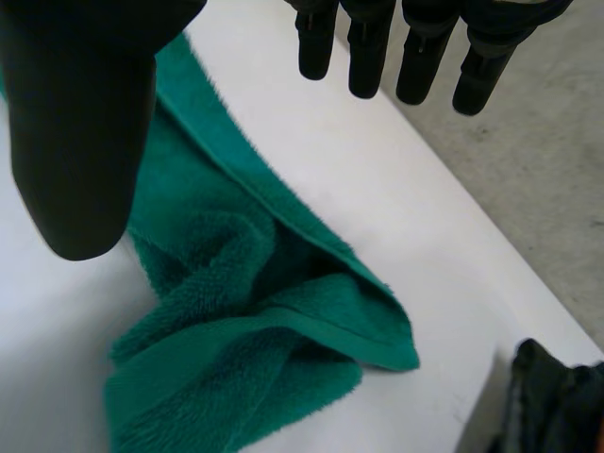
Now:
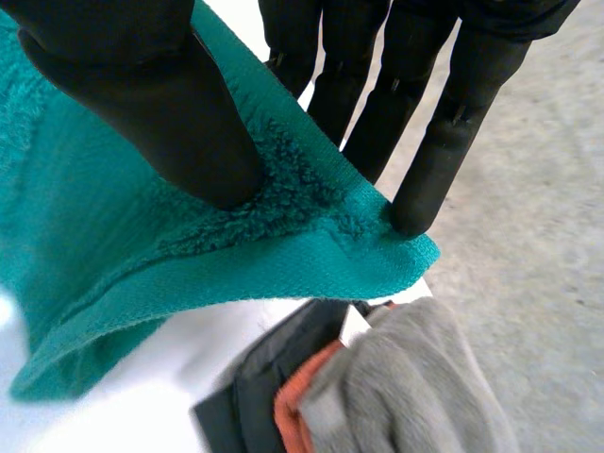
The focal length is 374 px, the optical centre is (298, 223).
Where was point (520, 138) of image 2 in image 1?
out of view
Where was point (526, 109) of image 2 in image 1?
out of view
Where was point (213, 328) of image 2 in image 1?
[413, 430]
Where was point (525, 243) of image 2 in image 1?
out of view
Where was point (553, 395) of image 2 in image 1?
out of view
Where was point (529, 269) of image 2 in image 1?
out of view
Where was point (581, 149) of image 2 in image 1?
out of view
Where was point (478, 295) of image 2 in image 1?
out of view
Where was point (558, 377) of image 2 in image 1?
out of view
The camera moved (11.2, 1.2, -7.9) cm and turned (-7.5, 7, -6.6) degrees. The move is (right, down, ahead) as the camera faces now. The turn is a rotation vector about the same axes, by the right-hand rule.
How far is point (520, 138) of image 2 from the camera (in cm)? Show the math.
Same point in image 1: out of view, so can't triangulate
Depth by eye ≈ 54.8 cm
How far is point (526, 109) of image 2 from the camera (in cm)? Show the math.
Same point in image 1: out of view, so can't triangulate
Depth by eye ≈ 53.4 cm
